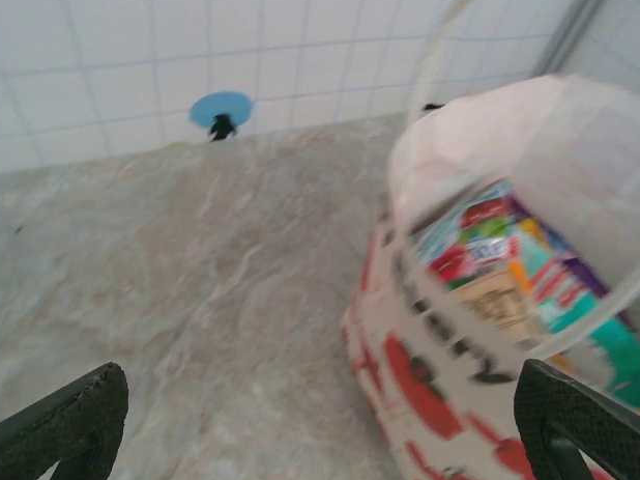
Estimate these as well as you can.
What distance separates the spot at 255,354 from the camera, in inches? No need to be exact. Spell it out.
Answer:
Fifteen inches
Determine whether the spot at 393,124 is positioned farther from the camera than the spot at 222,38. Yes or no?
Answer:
Yes
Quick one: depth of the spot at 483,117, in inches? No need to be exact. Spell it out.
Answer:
Nine inches
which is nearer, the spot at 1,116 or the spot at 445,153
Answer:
The spot at 445,153
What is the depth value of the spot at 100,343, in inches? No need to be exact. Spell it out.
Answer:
Fourteen inches
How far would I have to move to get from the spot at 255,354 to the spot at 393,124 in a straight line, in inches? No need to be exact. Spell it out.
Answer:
Eighteen inches
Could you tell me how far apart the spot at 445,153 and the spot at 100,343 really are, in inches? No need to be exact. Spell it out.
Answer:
Thirteen inches
